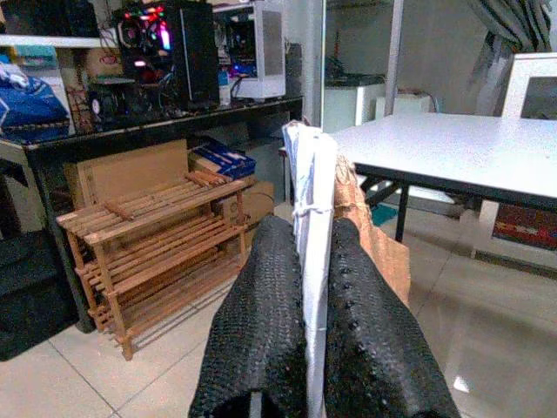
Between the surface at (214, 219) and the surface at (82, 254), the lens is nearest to the surface at (82, 254).
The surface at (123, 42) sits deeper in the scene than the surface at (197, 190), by 22.2 cm.
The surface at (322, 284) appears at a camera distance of 7.0 cm.
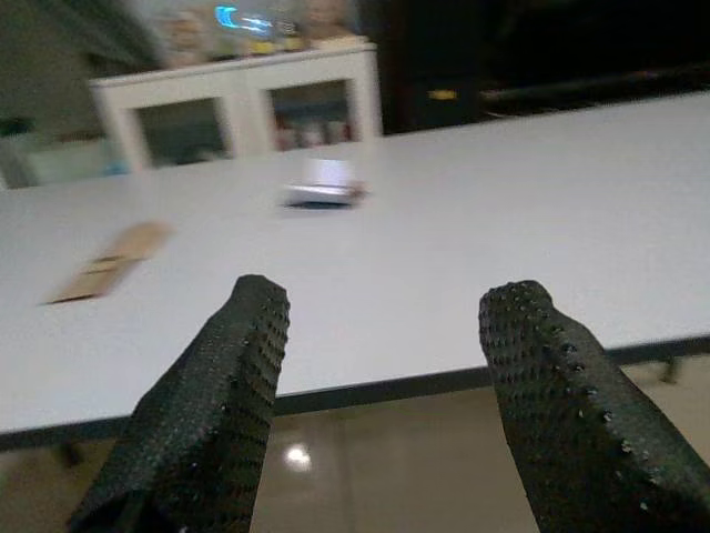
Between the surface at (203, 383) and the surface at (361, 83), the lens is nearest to the surface at (203, 383).
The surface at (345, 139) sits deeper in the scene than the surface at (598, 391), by 122.6 cm.
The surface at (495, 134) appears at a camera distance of 82.1 cm.
